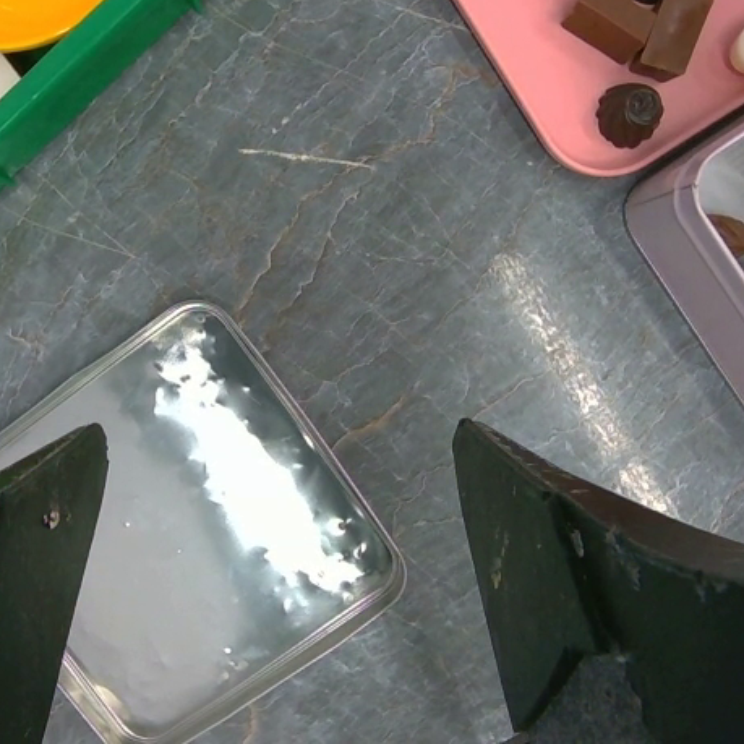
Question: Side offset from my fingertips to the pink tray @ <513, 5> in inches?
Answer: Right: 4.4 inches

Question: From the fingertips, how far forward (along the gripper axis) is the pink tray @ <513, 5> in inches?
Answer: 9.5 inches

